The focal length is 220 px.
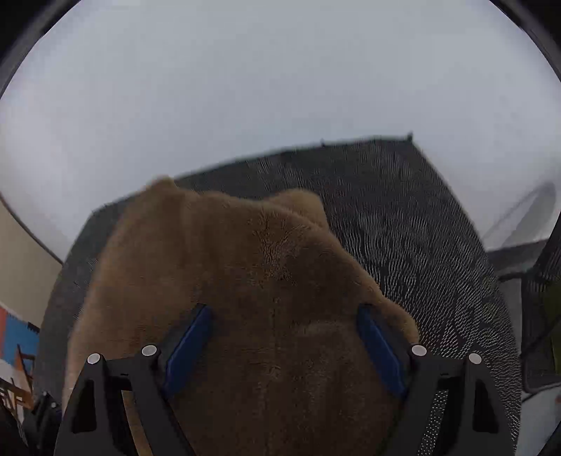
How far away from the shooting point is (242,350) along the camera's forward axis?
10.3 centimetres

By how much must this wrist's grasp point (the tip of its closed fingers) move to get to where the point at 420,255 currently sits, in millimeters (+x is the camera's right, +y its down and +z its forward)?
(138, -22, 60)

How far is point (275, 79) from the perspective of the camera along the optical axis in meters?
0.23

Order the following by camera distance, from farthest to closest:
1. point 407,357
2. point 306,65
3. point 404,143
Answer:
point 404,143 > point 306,65 > point 407,357

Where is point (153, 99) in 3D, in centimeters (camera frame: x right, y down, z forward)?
(-19.9, -21.6, 23.2)

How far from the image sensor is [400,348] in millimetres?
69

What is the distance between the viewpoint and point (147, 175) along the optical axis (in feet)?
1.18

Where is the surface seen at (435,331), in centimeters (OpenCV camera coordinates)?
(13.0, 7.8, 14.1)

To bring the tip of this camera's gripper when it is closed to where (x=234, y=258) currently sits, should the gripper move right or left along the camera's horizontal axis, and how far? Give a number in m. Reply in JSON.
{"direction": "left", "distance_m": 0.031}

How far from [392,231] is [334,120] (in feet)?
0.63

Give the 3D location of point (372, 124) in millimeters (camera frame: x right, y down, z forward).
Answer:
(137, -182, 282)

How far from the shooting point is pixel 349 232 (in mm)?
227

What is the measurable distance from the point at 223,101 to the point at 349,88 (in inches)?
7.14

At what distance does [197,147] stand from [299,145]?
0.17 m

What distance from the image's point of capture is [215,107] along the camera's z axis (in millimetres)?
266

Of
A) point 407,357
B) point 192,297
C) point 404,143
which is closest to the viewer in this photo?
point 407,357

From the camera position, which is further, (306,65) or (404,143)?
(404,143)

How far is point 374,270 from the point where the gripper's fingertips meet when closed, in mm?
107

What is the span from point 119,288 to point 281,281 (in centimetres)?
11.8

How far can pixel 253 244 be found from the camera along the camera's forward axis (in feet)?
0.42

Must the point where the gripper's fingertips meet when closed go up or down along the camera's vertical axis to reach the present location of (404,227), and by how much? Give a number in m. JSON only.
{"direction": "up", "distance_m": 0.051}

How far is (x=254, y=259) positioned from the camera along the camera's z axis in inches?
4.96

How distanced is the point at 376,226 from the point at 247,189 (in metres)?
0.19

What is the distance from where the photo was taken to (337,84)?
23.4 cm

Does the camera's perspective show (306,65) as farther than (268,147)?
No

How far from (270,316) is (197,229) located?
73 millimetres
